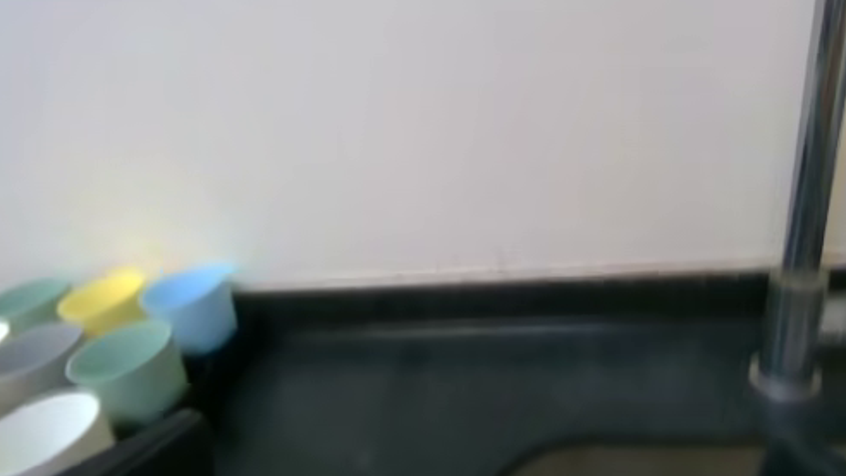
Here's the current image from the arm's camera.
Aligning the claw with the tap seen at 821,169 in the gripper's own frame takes 19 centimetres right and 4 centimetres down.
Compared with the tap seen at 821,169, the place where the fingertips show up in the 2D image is lower.
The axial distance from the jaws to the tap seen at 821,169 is 25 centimetres.
